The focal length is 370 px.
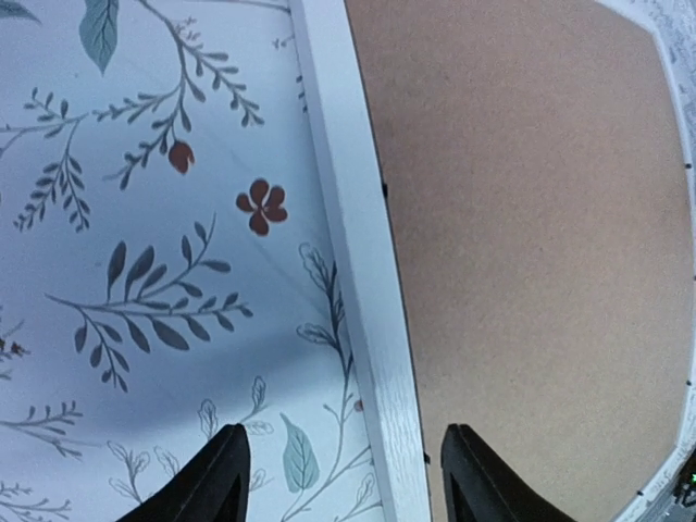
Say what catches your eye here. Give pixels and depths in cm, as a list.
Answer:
- white rail (355, 250): 12.4 cm
- backing board (522, 219): 14.2 cm

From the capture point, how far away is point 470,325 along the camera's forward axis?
134 millimetres

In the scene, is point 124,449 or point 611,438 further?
point 611,438

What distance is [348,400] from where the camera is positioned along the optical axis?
0.128m

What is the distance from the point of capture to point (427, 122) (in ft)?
0.420

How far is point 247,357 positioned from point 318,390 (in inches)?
1.10

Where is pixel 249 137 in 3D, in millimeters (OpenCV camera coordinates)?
(-31, -38, 114)

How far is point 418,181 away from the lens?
0.126 metres

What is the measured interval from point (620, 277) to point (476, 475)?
6.71 inches

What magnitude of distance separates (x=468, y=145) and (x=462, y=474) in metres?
0.113

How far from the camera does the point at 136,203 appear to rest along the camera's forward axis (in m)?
0.102

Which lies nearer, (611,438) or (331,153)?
(331,153)

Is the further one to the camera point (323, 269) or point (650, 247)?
point (650, 247)

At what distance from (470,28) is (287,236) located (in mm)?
120

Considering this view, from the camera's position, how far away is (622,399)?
0.182m

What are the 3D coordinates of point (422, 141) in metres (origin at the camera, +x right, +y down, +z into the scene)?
(0.028, -0.041, 0.127)

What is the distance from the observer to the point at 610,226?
16.7cm

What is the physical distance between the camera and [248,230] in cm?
11.5
